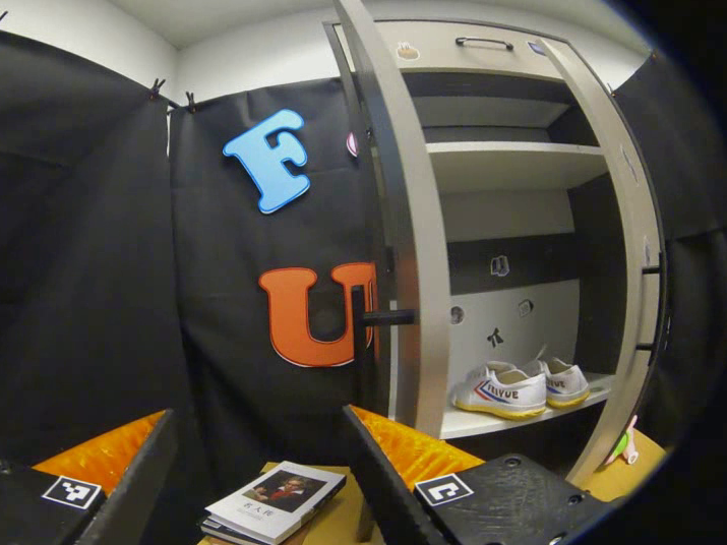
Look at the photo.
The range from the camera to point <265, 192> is 91.3 cm.
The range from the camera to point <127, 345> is 61.5 cm.
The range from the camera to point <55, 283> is 44.2 cm.
